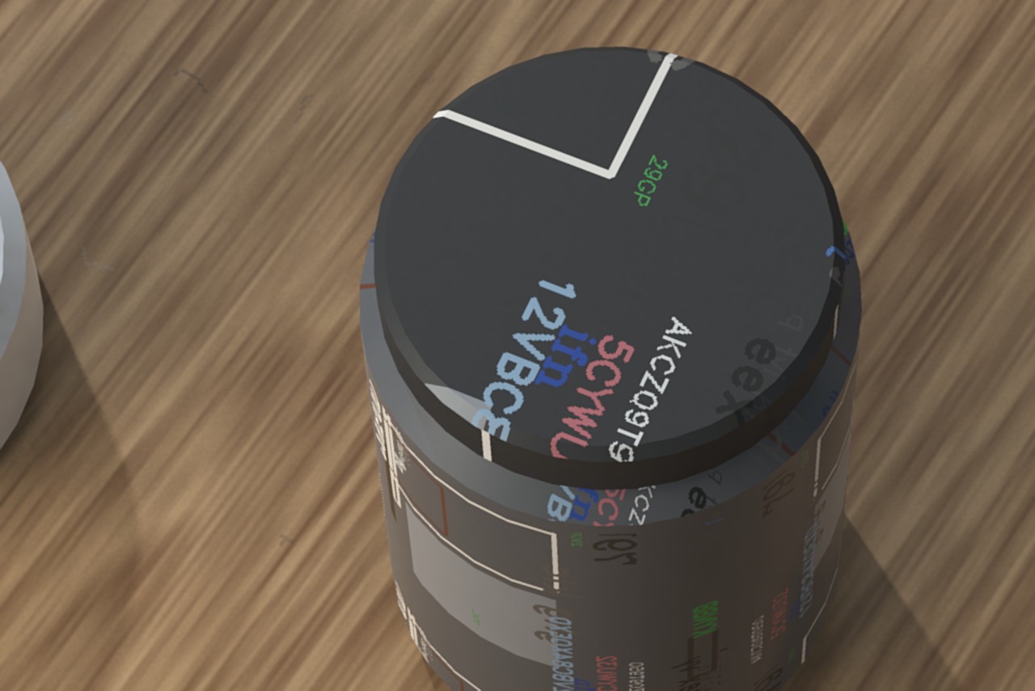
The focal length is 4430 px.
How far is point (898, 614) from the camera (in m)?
0.872
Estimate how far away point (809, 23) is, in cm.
93.4
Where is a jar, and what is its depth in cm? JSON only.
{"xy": [612, 379], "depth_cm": 75.1}
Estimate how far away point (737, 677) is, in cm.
83.6
